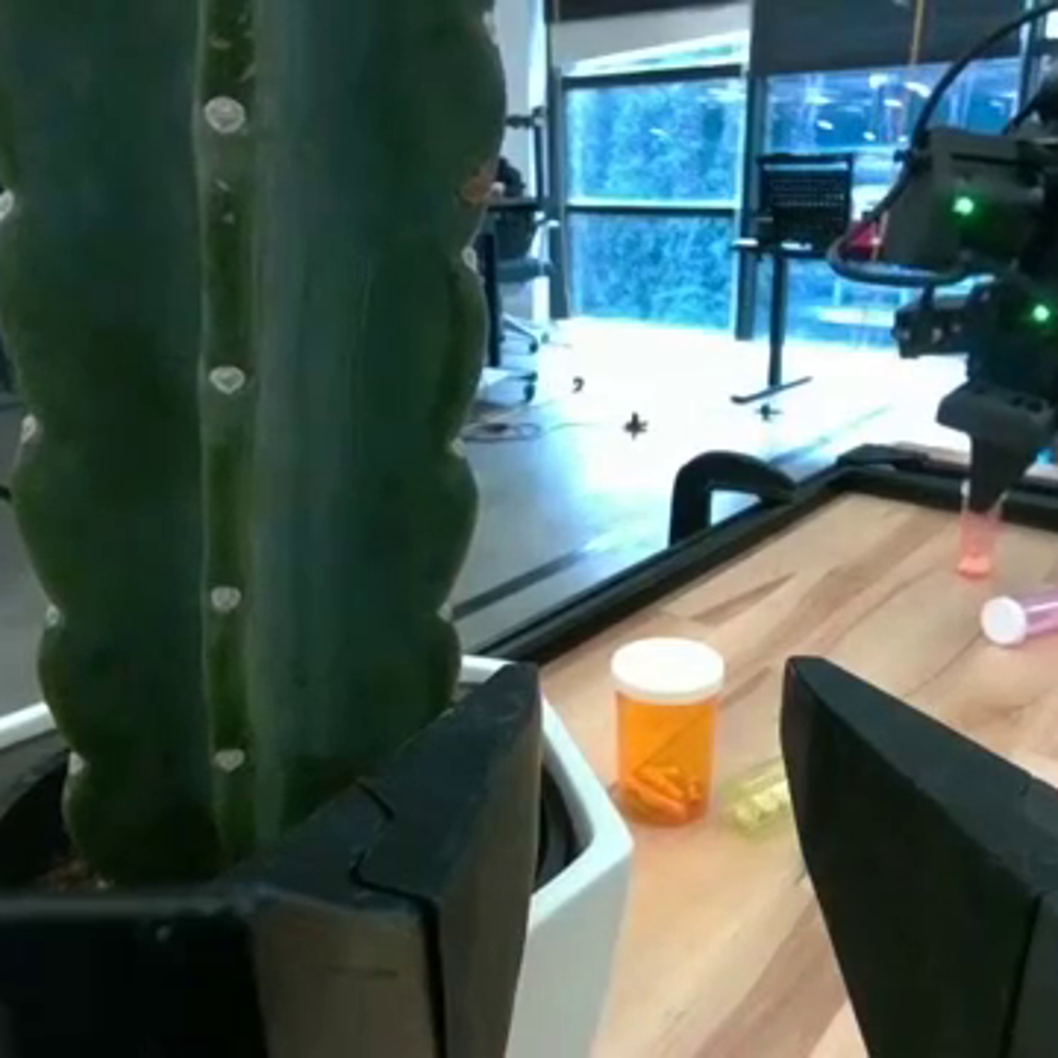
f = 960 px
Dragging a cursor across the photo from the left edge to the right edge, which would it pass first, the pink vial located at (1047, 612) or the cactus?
The cactus

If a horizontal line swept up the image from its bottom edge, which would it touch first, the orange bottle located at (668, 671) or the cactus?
The orange bottle

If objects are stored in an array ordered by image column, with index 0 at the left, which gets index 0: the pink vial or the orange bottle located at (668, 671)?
The orange bottle

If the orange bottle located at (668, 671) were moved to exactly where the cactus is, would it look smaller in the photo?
No

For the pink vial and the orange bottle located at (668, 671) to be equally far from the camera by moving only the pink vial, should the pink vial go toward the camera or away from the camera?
Toward the camera

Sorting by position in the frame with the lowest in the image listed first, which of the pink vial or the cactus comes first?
The pink vial

